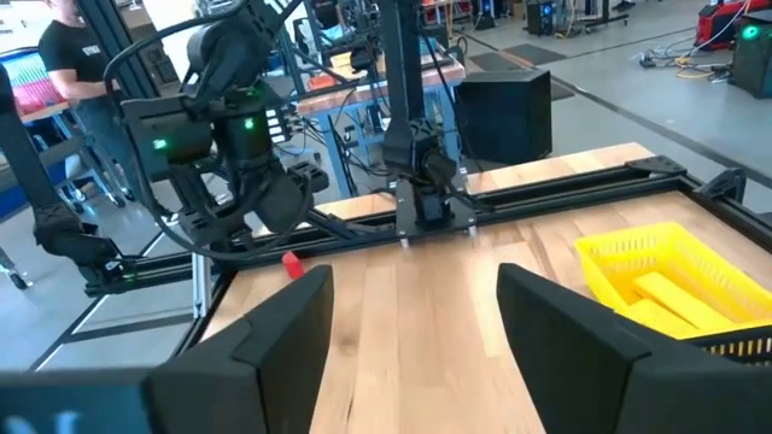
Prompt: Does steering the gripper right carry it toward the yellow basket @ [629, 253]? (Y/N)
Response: Y.

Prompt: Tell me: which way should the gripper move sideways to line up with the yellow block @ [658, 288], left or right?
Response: Right.

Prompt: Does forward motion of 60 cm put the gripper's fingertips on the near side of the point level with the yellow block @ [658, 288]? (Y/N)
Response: N.

